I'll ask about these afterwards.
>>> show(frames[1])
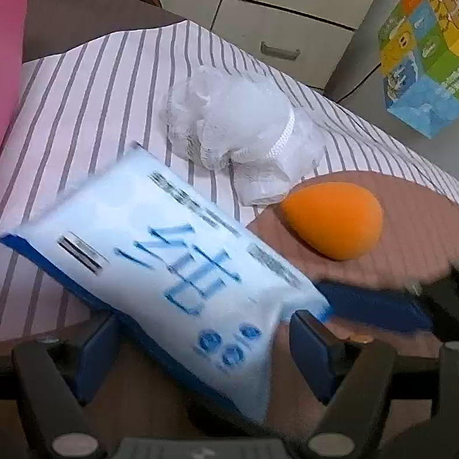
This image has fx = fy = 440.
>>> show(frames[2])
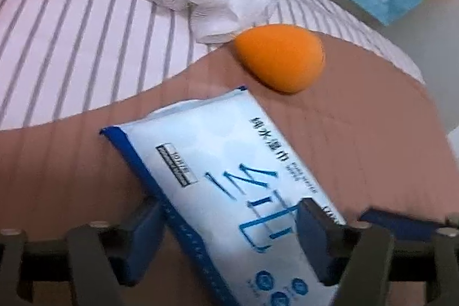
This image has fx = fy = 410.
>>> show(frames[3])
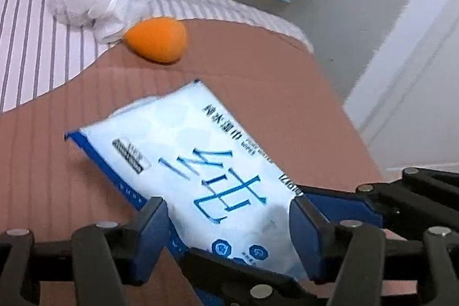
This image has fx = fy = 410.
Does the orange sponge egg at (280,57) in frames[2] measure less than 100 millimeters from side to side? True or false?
true
